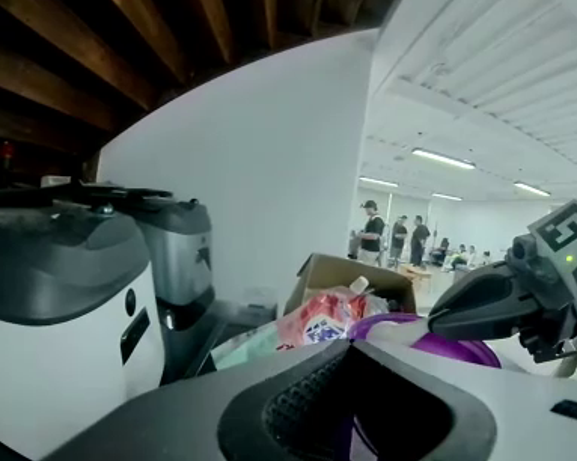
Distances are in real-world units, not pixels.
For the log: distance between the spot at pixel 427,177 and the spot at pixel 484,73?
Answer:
around 3.08 m
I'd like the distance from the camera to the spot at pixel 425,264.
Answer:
around 4.67 m
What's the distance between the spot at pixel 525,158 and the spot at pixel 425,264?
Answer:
around 3.14 m
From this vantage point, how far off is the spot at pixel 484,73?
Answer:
around 1.28 m
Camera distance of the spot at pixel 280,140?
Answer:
around 1.37 m
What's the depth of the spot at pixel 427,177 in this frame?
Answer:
around 4.09 m
